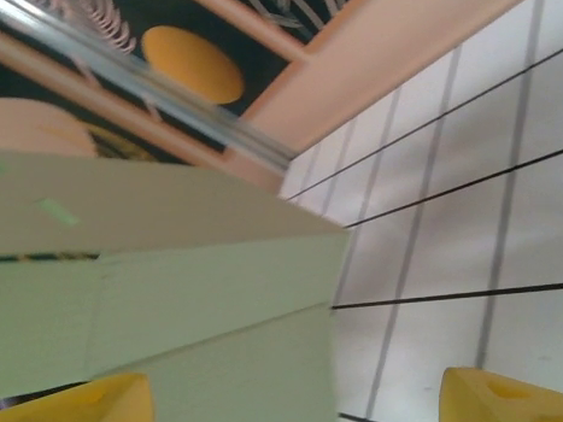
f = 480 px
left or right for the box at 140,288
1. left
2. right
1
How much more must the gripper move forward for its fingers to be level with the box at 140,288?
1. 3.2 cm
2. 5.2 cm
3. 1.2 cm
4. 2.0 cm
2
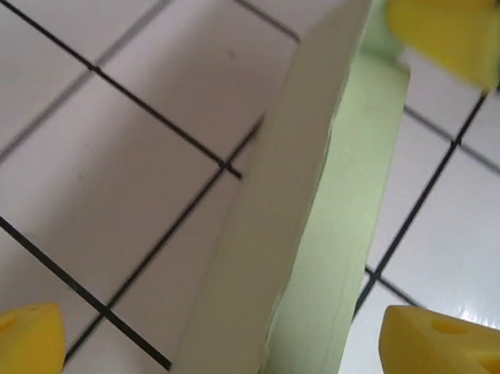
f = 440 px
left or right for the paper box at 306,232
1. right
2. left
1
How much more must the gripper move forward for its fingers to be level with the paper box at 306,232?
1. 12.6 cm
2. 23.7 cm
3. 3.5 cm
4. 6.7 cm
3
